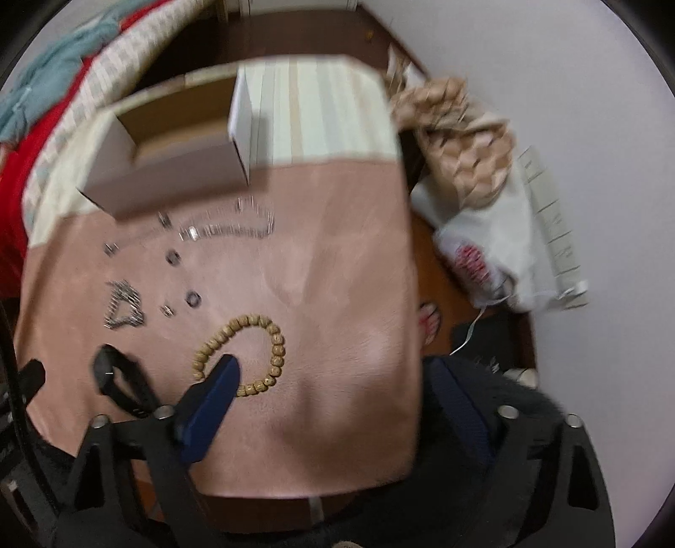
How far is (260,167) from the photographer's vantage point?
0.245 metres

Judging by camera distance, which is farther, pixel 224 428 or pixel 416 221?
pixel 416 221

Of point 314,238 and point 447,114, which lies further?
point 447,114

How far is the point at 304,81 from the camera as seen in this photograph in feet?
0.912

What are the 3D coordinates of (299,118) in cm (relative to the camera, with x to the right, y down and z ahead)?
(-4.3, -20.2, 26.4)

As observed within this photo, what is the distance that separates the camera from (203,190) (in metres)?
0.230

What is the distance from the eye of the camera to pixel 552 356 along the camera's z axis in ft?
1.740

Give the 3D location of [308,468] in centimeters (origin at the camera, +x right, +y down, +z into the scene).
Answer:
(-2.4, 16.1, 18.8)

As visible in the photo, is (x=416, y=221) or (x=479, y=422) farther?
(x=416, y=221)

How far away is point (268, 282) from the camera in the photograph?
22.0cm

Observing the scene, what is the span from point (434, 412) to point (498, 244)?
0.476 meters

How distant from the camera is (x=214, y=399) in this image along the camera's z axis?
7.8 centimetres

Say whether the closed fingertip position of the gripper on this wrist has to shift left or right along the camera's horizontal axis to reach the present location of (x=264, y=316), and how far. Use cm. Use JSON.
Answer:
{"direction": "left", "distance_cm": 6.1}

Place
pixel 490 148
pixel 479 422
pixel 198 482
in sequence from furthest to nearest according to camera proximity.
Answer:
pixel 490 148
pixel 198 482
pixel 479 422

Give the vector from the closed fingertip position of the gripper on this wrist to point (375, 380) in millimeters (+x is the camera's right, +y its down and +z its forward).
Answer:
(33, 44, 82)

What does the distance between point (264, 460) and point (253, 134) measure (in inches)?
13.38

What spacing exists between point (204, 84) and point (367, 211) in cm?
23.9

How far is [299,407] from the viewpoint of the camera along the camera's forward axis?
0.657 ft

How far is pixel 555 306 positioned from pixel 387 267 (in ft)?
2.055

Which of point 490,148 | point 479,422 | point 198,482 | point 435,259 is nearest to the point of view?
point 479,422

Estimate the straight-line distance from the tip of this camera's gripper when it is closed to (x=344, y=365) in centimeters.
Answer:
8.8

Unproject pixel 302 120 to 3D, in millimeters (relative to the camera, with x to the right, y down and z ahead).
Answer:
(-40, -197, 263)

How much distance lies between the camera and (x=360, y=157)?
25.6 cm

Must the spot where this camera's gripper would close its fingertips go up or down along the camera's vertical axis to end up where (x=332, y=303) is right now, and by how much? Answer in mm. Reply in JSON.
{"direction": "up", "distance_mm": 22}

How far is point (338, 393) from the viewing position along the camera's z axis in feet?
0.676

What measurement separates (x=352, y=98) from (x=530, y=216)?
586mm

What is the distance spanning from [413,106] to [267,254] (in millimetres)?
547
